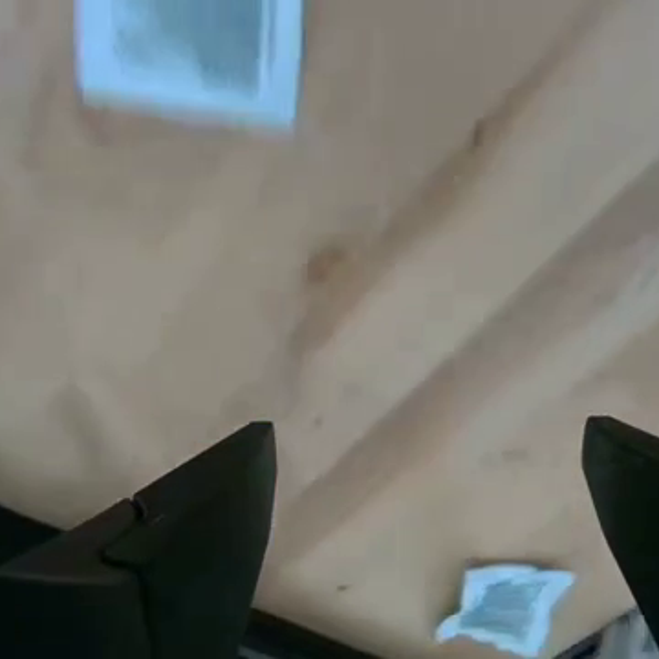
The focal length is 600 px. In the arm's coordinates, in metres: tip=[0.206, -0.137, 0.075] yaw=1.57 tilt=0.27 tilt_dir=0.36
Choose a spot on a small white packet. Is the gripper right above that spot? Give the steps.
Small white packet: pixel (180, 57)
Spot straight below the gripper: (380, 249)
Offset right in the picture: about -0.049 m
Offset up in the picture: about 0.053 m
Picture right, in the arm's axes = (cos(yaw), sin(yaw)) = (cos(1.57), sin(1.57)) = (0.001, 1.000)
Picture up, in the arm's axes = (-sin(yaw), cos(yaw)) = (-1.000, 0.001)
Move = offset right * picture right + offset up * picture up = -0.049 * (0.001, 1.000) + 0.053 * (-1.000, 0.001) = (-0.053, -0.049) m
Goal = tip + move = (0.206, -0.137) + (-0.053, -0.049) = (0.153, -0.186) m
Length of the move = sqrt((-0.053)^2 + (-0.049)^2) = 0.072 m
Lined up (within 0.02 m)? 0.072 >= 0.02, so no
